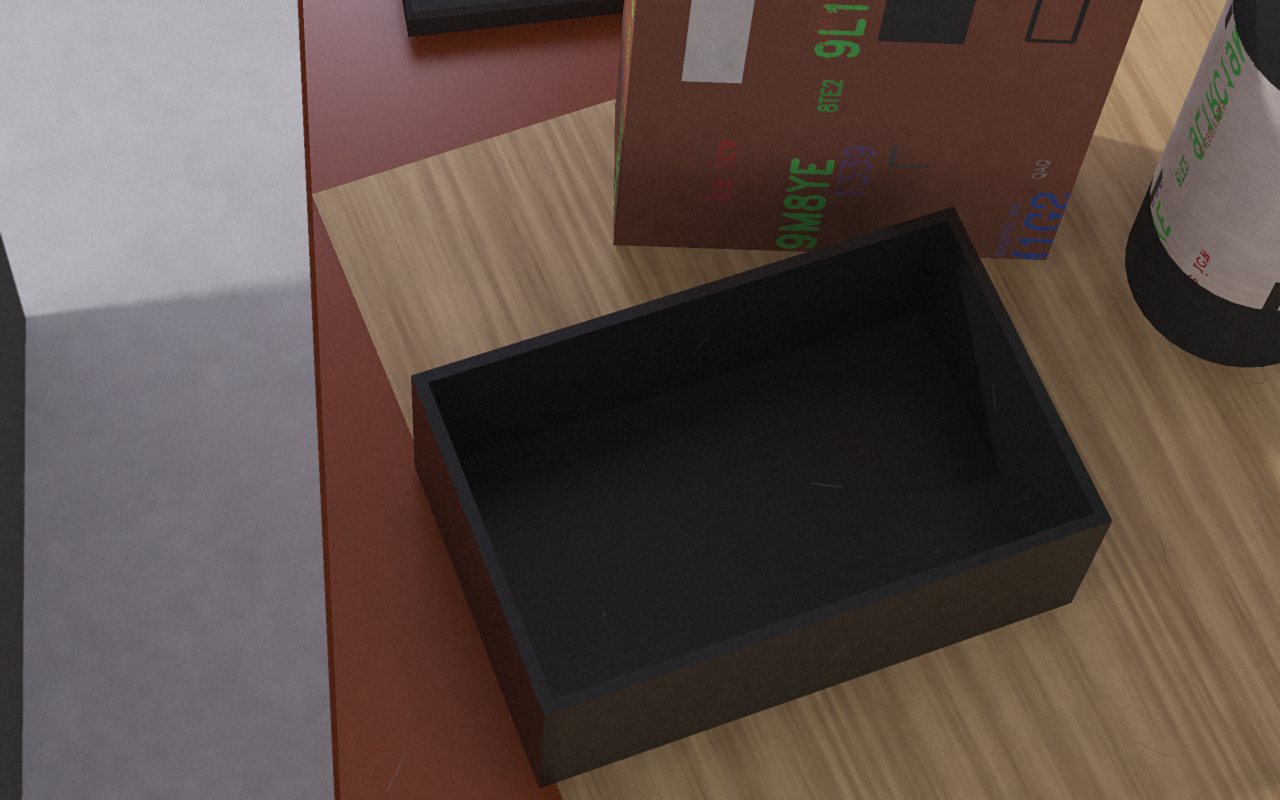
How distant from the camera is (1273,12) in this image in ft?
2.574

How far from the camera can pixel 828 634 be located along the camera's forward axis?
2.703 ft

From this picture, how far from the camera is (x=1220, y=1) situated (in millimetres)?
1001

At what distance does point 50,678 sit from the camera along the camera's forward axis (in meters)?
1.796

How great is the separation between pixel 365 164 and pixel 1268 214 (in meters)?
0.307

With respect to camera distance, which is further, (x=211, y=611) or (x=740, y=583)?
(x=211, y=611)

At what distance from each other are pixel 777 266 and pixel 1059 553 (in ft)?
0.413

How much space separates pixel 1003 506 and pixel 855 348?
0.074 meters

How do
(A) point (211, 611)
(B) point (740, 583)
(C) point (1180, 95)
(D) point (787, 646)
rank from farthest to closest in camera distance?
(A) point (211, 611)
(C) point (1180, 95)
(B) point (740, 583)
(D) point (787, 646)

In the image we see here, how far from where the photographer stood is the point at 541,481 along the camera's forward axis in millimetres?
893

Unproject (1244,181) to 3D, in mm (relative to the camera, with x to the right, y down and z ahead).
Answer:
(186, -67, 843)

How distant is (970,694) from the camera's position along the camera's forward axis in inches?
34.28

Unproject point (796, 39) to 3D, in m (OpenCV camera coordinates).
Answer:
(0.047, -0.109, 0.829)

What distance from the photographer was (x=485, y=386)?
2.810 feet

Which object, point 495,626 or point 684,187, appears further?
point 684,187

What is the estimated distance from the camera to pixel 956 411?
2.998 ft

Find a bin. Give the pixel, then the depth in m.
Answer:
(751,492), 0.896 m

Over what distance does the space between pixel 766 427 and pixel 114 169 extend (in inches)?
45.75
